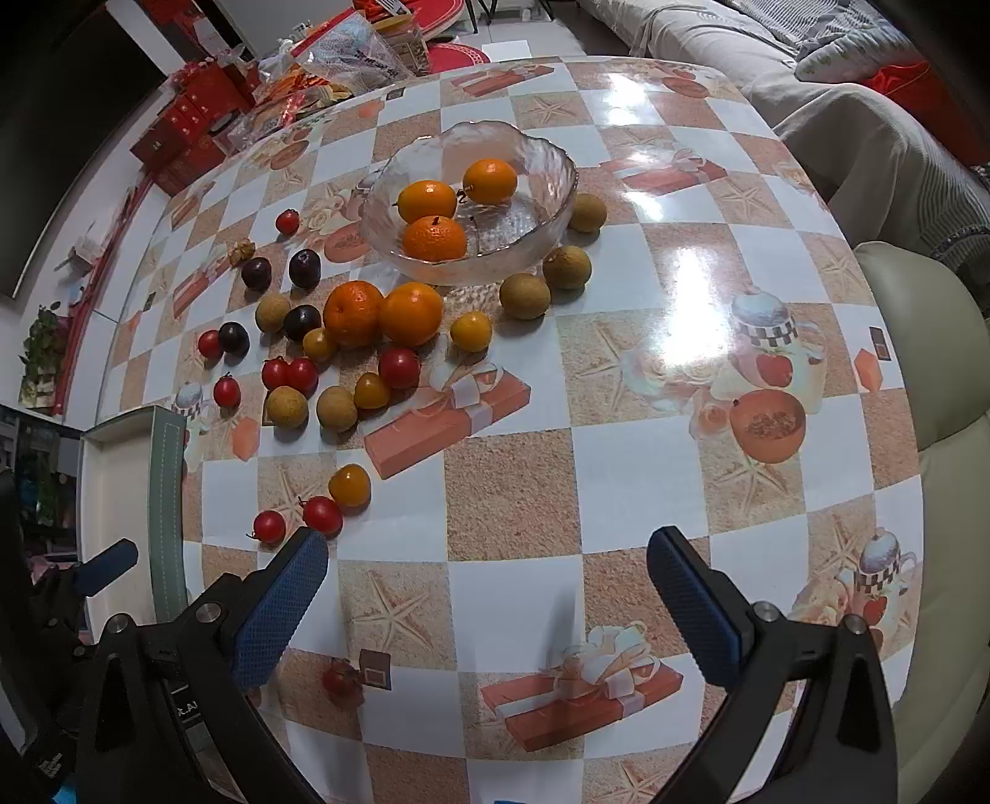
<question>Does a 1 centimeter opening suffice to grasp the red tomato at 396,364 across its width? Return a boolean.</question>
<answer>False</answer>
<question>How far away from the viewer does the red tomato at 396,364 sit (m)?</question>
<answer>0.194</answer>
